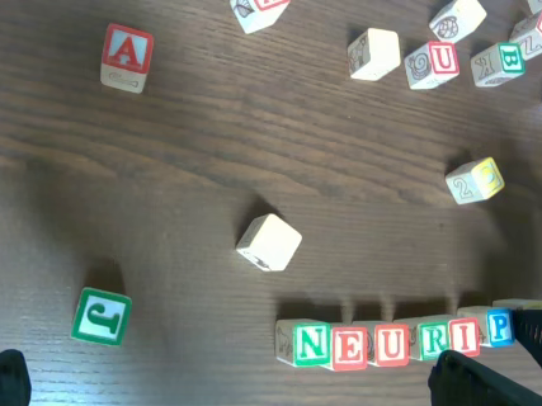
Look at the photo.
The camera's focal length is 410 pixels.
Out of the green cube at 103,310 and the pale-sided cube at 373,51, which is bigger in real life?
A) the green cube
B) the pale-sided cube
B)

Within the camera frame, is the yellow-faced cube at 475,182 situated up or down from the green cube at 103,310?
A) up
B) down
A)

For reaching the pale-sided cube at 373,51, does the green cube at 103,310 go up or down in the picture?
A) down
B) up
B)

The green cube at 103,310 is the target. Which way does the pale-sided cube at 373,51 have to move in the image to reach it, right or left?
A) left
B) right
A)

